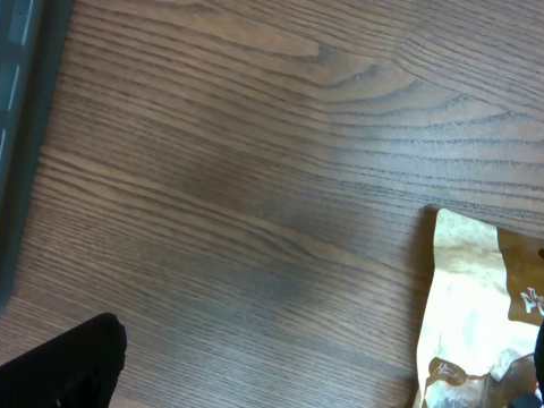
The lateral correction needed for the brown-and-white snack bag at (511,277) is to the right.
The scene depth at the brown-and-white snack bag at (511,277) is 23.1 centimetres.
